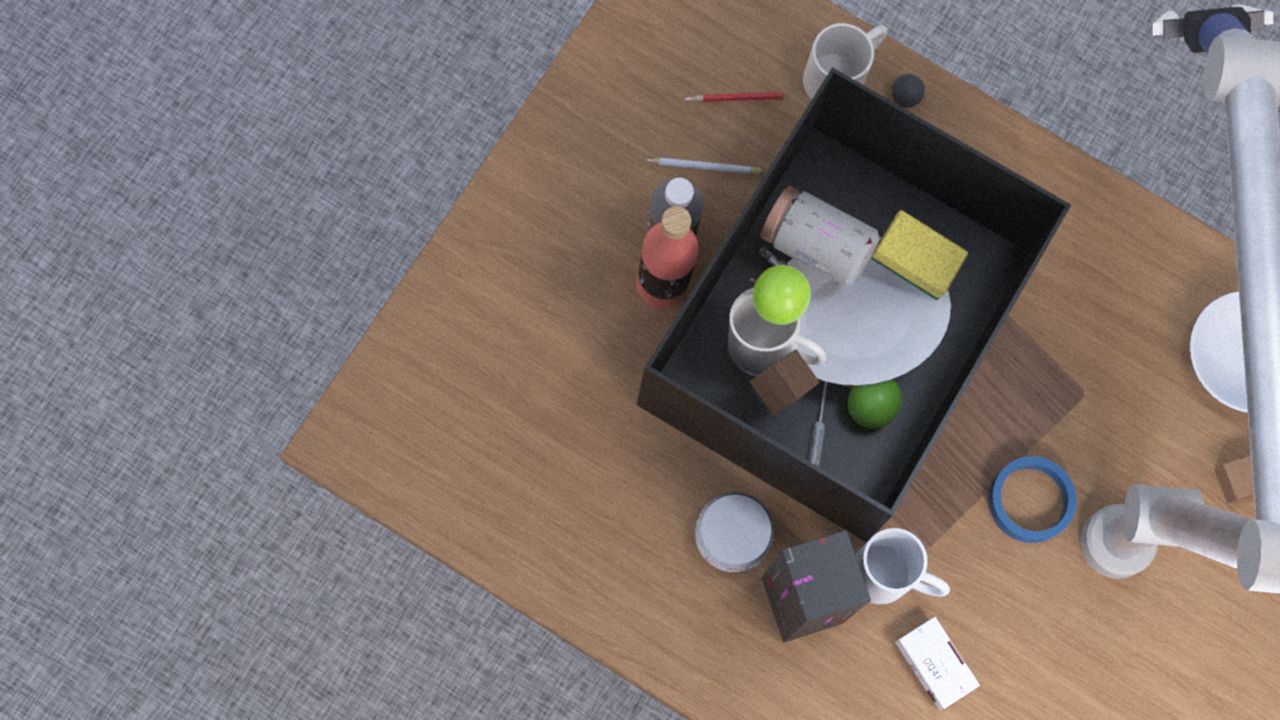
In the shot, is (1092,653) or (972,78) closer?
(1092,653)

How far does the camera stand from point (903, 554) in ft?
7.297

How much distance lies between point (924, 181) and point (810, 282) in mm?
178

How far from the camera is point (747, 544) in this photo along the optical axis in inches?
86.57

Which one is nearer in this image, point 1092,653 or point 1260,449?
point 1260,449

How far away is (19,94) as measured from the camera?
3.239 metres

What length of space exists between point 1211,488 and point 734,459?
0.545m

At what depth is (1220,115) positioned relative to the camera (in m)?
3.338

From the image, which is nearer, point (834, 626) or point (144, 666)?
point (834, 626)

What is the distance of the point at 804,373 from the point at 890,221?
27.4cm

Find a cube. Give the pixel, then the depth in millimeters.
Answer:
(784, 382), 2139 millimeters

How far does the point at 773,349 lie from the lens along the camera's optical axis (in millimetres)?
2159

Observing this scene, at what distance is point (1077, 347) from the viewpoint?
7.584 ft

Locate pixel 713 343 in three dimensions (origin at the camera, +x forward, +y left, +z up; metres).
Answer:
(2.287, -0.084, 0.019)

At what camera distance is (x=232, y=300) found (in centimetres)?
317.1

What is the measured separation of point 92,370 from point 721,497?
1.325m

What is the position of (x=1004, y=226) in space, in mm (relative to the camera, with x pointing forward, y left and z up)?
(2308, -419, 153)

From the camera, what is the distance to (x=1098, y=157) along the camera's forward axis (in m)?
3.308
